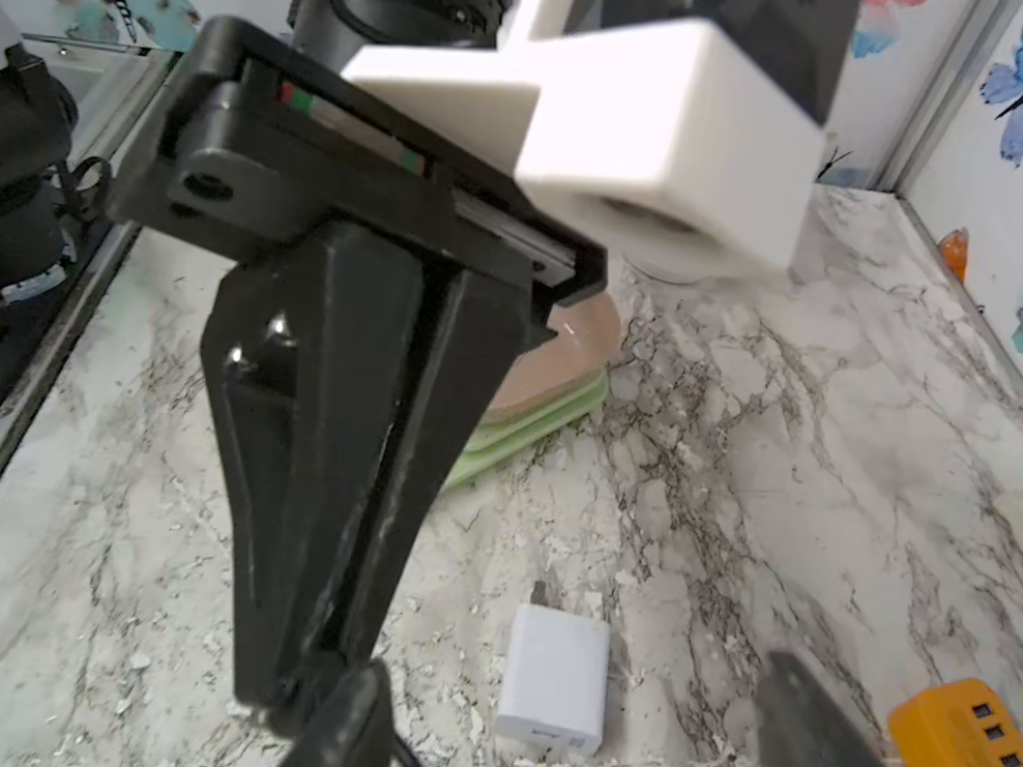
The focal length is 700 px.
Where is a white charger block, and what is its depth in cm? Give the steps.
Location: (556, 666)
Edges: (504, 669), (604, 689)
Size in the image = √((604 − 504)² + (689 − 669)²) = 102 px
Real size ≈ 4.8 cm
Distance from the camera = focal length × real size / size in the image = 700 × 4.8 / 102 = 32.9 cm
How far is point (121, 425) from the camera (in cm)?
40.5
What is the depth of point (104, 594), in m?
0.343
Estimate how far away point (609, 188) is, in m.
0.079
